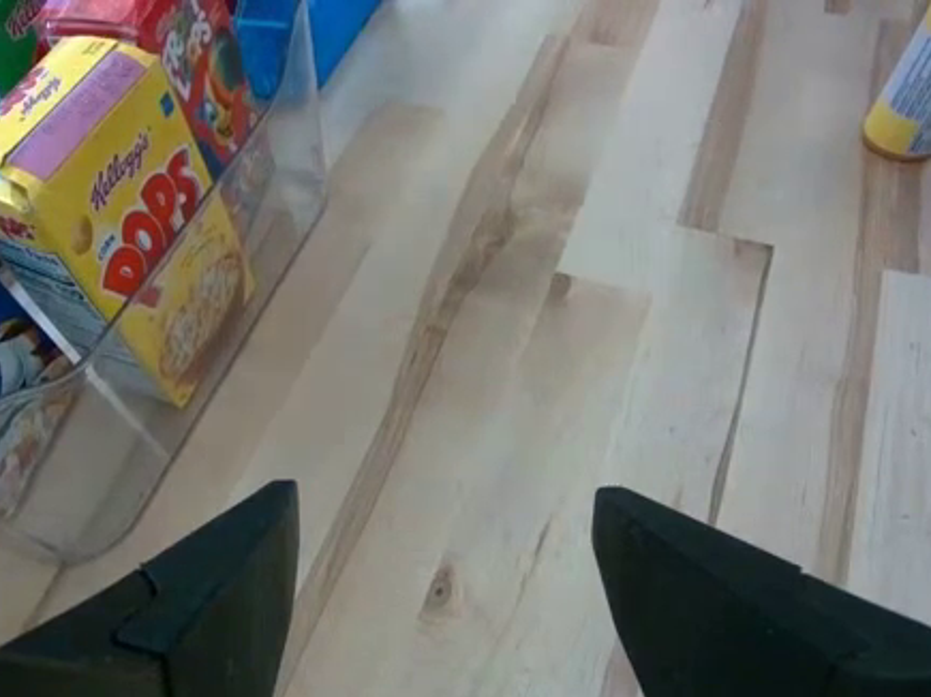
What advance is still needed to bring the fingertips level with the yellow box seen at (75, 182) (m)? 0.123
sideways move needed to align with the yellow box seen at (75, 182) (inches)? 4.1 to the left
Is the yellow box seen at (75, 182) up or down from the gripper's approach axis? up
